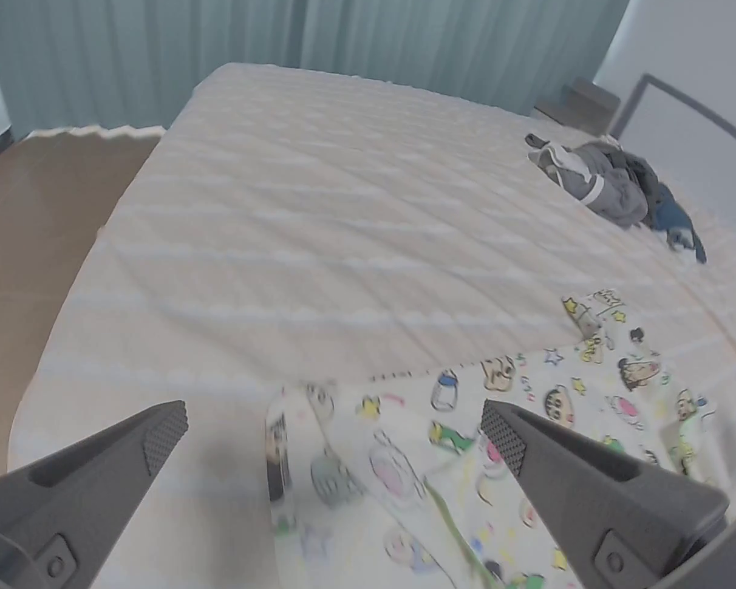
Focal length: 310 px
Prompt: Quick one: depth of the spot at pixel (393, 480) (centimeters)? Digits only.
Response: 22.5

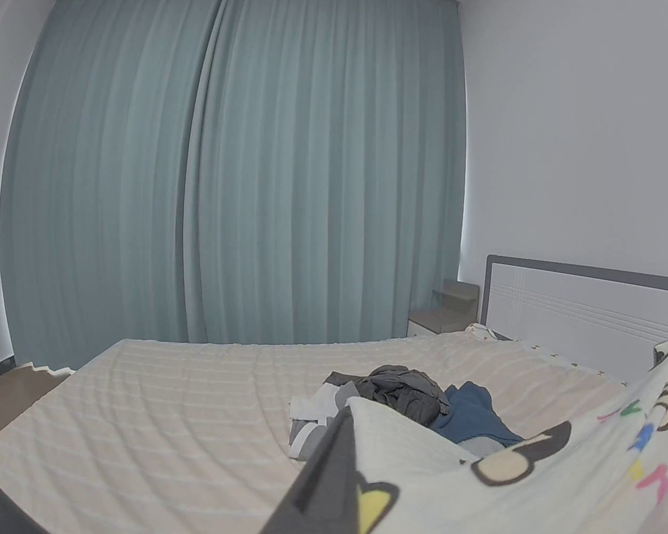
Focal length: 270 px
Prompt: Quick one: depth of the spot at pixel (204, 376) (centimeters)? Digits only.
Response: 93.7

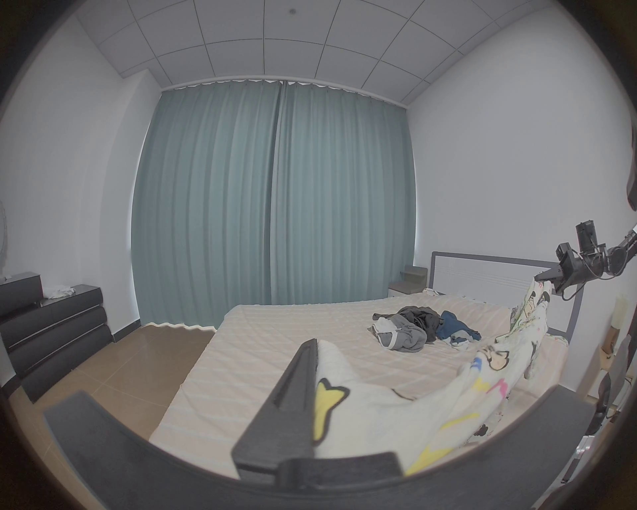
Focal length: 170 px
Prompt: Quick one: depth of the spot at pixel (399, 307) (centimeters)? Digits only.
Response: 126.3

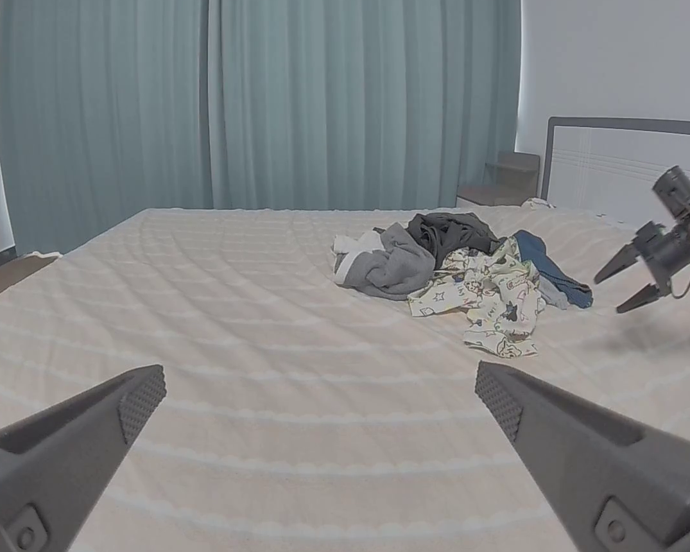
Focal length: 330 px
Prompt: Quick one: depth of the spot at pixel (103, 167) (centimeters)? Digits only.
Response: 155.9

